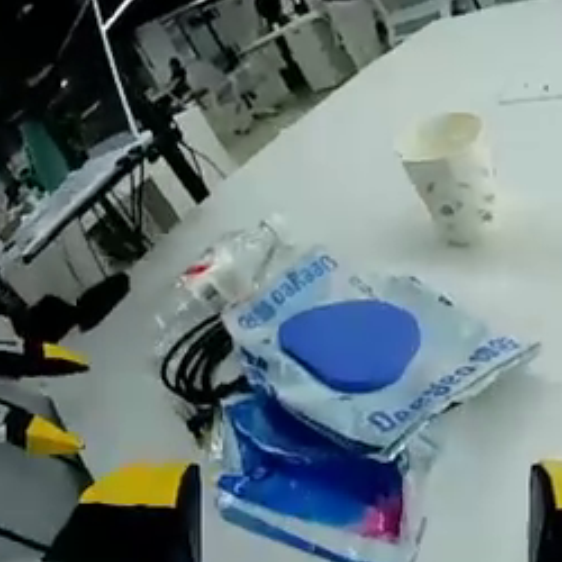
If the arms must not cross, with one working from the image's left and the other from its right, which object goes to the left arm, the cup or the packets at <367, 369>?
the packets

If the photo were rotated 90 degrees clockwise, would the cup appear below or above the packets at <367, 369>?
below

